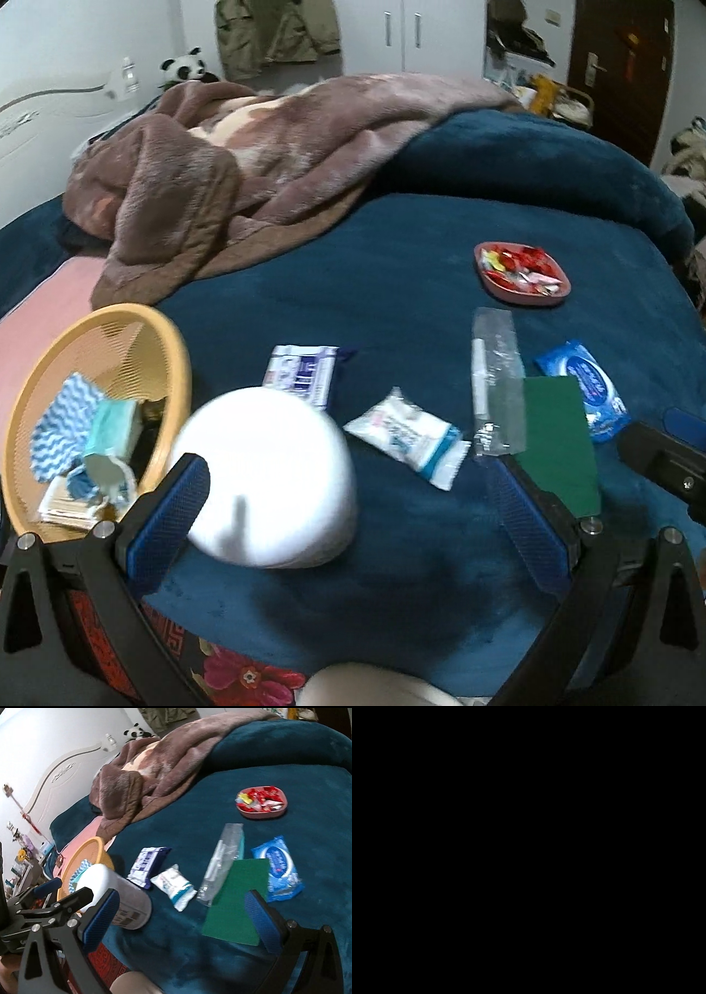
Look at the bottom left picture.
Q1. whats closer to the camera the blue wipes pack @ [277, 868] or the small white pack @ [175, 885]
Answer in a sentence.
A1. Between the small white pack @ [175, 885] and the blue wipes pack @ [277, 868], the nearer to the camera turns out to be the blue wipes pack.

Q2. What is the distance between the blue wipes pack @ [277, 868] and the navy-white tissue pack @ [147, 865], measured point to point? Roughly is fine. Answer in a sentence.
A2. Measured point to point, the blue wipes pack @ [277, 868] and the navy-white tissue pack @ [147, 865] are 29 cm apart.

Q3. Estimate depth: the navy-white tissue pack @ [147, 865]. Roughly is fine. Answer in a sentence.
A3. In this image, the depth of the navy-white tissue pack @ [147, 865] is roughly 37 cm.

